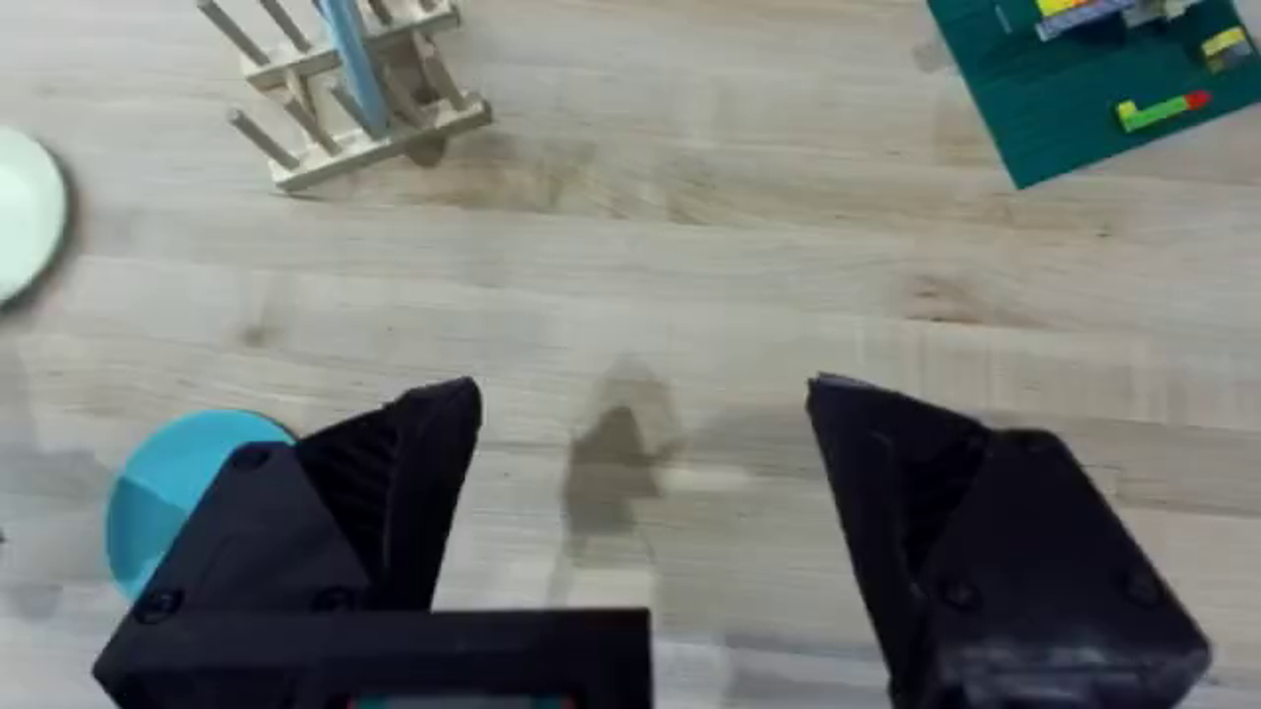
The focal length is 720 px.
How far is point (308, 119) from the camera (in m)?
0.387
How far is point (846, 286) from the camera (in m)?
0.399
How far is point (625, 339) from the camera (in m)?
0.399
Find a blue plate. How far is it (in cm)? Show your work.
Position in the image: (172, 465)
Edges: (107, 552), (248, 412)
Size in pixels = √((248 - 107)² + (552 - 412)²) = 199 px
Actual size ≈ 10.2 cm
Depth = focal length · actual size / size in pixels = 720 · 10.2 / 199 = 36.9 cm
